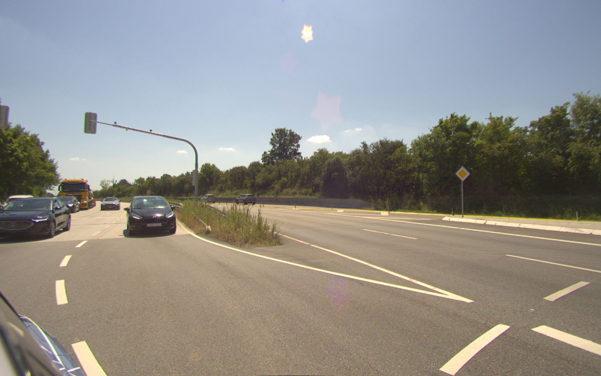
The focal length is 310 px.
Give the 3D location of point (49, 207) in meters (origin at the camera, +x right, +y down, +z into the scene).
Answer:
(-10.05, 0.83, 12.74)

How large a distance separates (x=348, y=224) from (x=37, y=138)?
5124 cm

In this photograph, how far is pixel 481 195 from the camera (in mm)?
30298

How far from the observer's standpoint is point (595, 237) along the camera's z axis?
9.96 metres

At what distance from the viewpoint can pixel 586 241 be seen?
9176 mm

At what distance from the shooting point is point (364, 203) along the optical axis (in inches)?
1429

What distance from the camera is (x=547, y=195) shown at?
27.6m

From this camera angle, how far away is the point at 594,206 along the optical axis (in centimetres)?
2464

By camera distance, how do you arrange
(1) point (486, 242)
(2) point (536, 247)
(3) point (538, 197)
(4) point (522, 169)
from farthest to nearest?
(4) point (522, 169)
(3) point (538, 197)
(1) point (486, 242)
(2) point (536, 247)

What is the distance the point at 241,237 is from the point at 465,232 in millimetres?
8181

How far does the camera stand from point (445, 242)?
373 inches

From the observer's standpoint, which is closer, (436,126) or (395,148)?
(436,126)

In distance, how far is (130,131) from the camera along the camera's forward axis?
20530mm

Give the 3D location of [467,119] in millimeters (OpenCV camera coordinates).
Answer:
(18693, -7126, 33953)

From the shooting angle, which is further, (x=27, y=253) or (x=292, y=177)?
(x=292, y=177)

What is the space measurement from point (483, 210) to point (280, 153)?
3971 cm

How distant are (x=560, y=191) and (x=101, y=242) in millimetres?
33988

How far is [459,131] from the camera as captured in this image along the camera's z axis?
32764 mm

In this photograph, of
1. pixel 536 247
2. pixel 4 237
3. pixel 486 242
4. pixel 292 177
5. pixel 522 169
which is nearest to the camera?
pixel 536 247

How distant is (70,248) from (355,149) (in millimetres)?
34604

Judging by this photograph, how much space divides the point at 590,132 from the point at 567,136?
15.4 feet

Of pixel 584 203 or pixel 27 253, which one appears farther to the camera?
pixel 584 203

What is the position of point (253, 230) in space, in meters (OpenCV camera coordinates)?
(-1.48, 1.47, 10.76)
